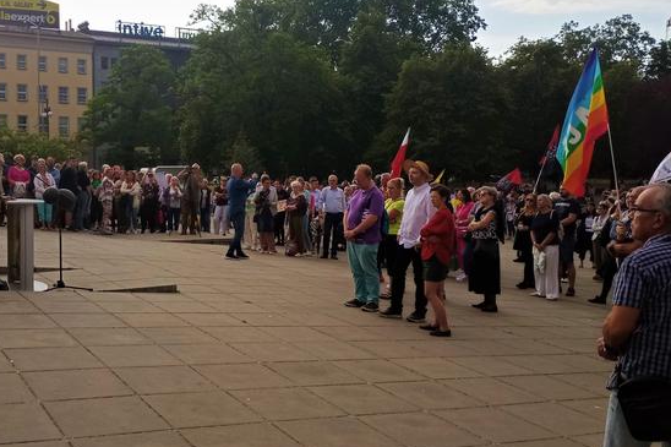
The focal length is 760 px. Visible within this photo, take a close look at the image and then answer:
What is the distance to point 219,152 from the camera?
49.8 metres

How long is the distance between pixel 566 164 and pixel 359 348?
6833 millimetres

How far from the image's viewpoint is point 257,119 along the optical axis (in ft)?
164

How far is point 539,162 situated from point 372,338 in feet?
155

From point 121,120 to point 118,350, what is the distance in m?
67.3

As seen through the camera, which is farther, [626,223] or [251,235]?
[251,235]

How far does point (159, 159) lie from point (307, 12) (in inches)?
888

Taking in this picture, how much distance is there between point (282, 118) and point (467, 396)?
44.1 meters

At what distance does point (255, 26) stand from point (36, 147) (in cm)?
2321

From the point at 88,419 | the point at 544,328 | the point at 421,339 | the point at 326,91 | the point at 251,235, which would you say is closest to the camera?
the point at 88,419

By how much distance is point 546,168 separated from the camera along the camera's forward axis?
26.0 m

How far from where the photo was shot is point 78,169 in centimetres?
1959

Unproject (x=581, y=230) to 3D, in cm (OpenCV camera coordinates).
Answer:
(641, 19, 2014)

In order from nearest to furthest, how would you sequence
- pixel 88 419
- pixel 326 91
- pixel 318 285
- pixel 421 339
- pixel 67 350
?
pixel 88 419 → pixel 67 350 → pixel 421 339 → pixel 318 285 → pixel 326 91

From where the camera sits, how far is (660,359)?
3540 millimetres

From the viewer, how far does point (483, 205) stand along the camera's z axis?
1243 centimetres

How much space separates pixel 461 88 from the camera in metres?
48.0

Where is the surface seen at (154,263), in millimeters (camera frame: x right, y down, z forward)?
(-3179, 711, 13371)

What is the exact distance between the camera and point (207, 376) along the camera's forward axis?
621 centimetres

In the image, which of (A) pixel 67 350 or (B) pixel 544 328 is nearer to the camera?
(A) pixel 67 350

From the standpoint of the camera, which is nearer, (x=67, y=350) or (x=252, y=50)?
(x=67, y=350)

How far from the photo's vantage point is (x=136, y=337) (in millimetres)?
7311

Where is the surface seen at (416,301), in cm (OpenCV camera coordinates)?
(104, 100, 982)
